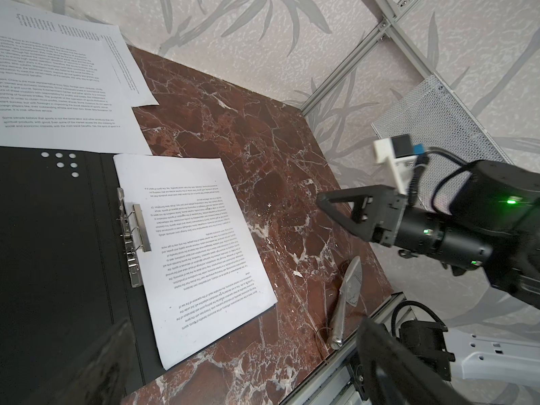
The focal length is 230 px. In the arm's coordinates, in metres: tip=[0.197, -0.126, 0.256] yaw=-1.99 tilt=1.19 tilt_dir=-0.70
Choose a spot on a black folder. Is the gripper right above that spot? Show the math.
Black folder: at (26, 281)
Where the gripper would land: (119, 364)
Gap right in the image ~ -0.113 m
Gap up in the image ~ 0.066 m
Image right, in the arm's axes = (cos(yaw), sin(yaw)) = (cos(-1.99), sin(-1.99)) = (-0.407, -0.913)
Image up, in the arm's axes = (-sin(yaw), cos(yaw)) = (0.913, -0.407)
Move = gap right * image right + gap up * image up = -0.113 * (-0.407, -0.913) + 0.066 * (0.913, -0.407) = (0.106, 0.076) m
Goal = tip + move = (0.197, -0.126) + (0.106, 0.076) = (0.303, -0.050) m
Distance to move = sqrt(0.106**2 + 0.076**2) = 0.130 m
Lined up (within 0.02 m)? 0.130 >= 0.02, so no
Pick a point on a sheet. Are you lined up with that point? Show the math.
Sheet: at (209, 289)
Where the gripper would land: (119, 364)
Gap right in the image ~ 0.102 m
Gap up in the image ~ 0.095 m
Image right, in the arm's axes = (cos(yaw), sin(yaw)) = (cos(-1.99), sin(-1.99)) = (-0.407, -0.913)
Image up, in the arm's axes = (-sin(yaw), cos(yaw)) = (0.913, -0.407)
Move = gap right * image right + gap up * image up = 0.102 * (-0.407, -0.913) + 0.095 * (0.913, -0.407) = (0.045, -0.132) m
Goal = tip + move = (0.197, -0.126) + (0.045, -0.132) = (0.242, -0.258) m
Distance to move = sqrt(0.045**2 + (-0.132)**2) = 0.139 m
Lined up (within 0.02 m)? 0.139 >= 0.02, so no
